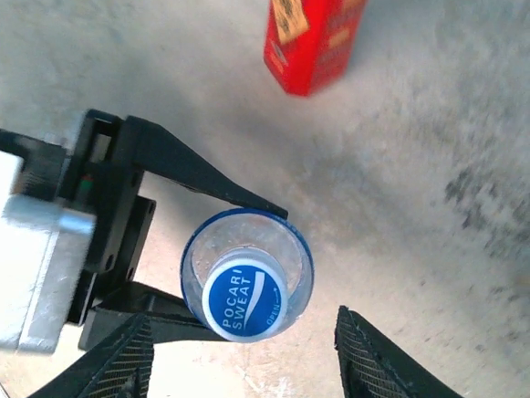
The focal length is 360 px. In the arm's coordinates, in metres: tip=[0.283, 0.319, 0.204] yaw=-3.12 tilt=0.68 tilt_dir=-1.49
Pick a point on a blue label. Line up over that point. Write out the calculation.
Blue label: pixel (244, 295)
Where the gripper would land: (248, 319)
Error right in the picture ≈ -0.001 m
Error up in the picture ≈ 0.008 m
Picture right, in the arm's axes = (cos(yaw), sin(yaw)) = (cos(-3.12), sin(-3.12)) = (-1.000, -0.022)
Picture up, in the arm's axes = (-sin(yaw), cos(yaw)) = (0.022, -1.000)
Move = error right × picture right + error up × picture up = -0.001 × (-1.000, -0.022) + 0.008 × (0.022, -1.000) = (0.001, -0.008) m
New position = tip + move = (0.283, 0.319) + (0.001, -0.008) = (0.284, 0.311) m
Distance to move = √(0.001² + (-0.008)²) = 0.008 m
Lined up before moving (within 0.02 m)? 0.008 < 0.02, so yes
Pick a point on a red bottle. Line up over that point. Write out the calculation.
Red bottle: pixel (312, 30)
Where the gripper would land: (248, 319)
Error right in the picture ≈ 0.040 m
Error up in the picture ≈ 0.165 m
Picture right, in the arm's axes = (cos(yaw), sin(yaw)) = (cos(-3.12), sin(-3.12)) = (-1.000, -0.022)
Picture up, in the arm's axes = (-sin(yaw), cos(yaw)) = (0.022, -1.000)
Move = error right × picture right + error up × picture up = 0.040 × (-1.000, -0.022) + 0.165 × (0.022, -1.000) = (-0.036, -0.166) m
New position = tip + move = (0.283, 0.319) + (-0.036, -0.166) = (0.247, 0.153) m
Distance to move = √((-0.036)² + (-0.166)²) = 0.170 m
Lined up before moving (within 0.02 m)? 0.170 ≥ 0.02, so no
